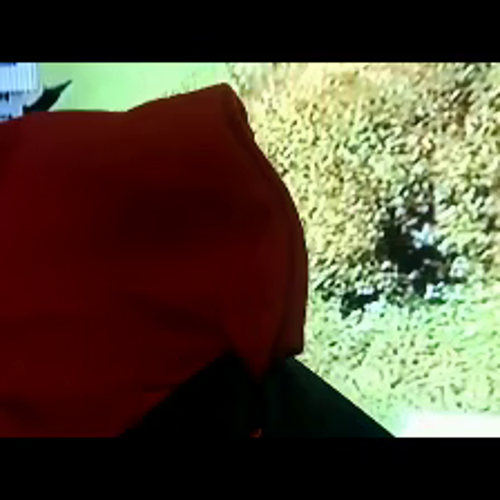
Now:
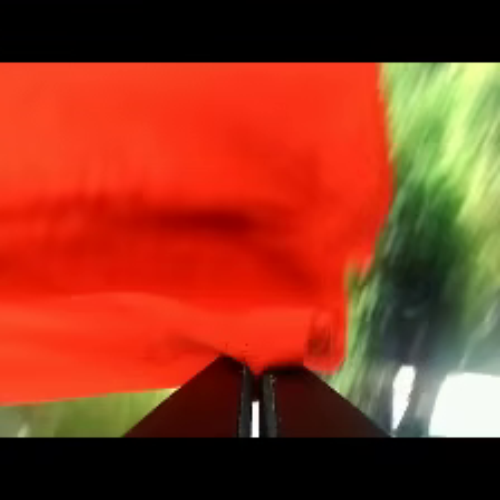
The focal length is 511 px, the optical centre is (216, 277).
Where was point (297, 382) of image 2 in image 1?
on the gripper
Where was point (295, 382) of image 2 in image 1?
on the gripper
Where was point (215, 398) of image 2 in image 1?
on the gripper
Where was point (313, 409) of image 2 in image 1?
on the gripper
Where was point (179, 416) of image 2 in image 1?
on the gripper
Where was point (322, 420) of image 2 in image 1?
on the gripper
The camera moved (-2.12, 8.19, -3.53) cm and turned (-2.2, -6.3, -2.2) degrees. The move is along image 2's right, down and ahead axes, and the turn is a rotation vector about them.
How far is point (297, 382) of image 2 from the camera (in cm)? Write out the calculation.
In image 1: it moves with the camera, so can't triangulate
Estimated depth ≈ 12.8 cm
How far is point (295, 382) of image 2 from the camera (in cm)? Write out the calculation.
In image 1: it moves with the camera, so can't triangulate
Estimated depth ≈ 12.8 cm
